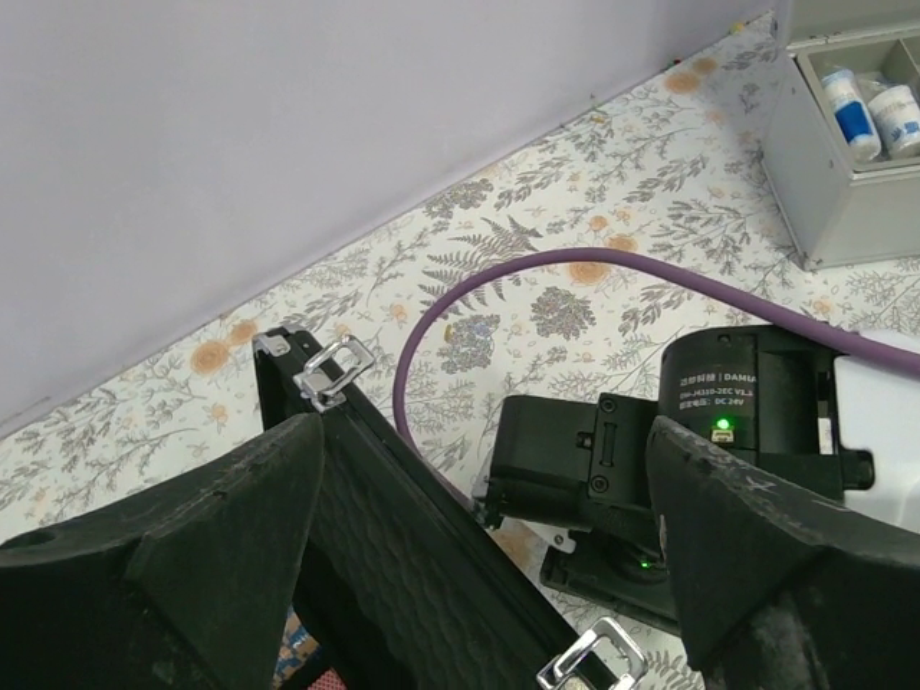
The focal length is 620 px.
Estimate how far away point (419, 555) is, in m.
0.31
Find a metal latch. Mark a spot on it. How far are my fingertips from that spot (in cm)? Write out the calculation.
Where the fingertips would meet: at (479, 429), depth ≈ 14.9 cm
Metal latch: at (322, 391), depth ≈ 30.5 cm
Forward = object depth - fingertip depth = 30.5 - 14.9 = 15.6 cm
Right of the fingertips ≈ -8.0 cm
Down from the fingertips ≈ 0.1 cm
Distance = √(forward² + right² + down²) = √(15.6² + (-8.0)² + 0.1²) = 17.5 cm
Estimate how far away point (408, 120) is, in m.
0.61
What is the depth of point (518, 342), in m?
0.58
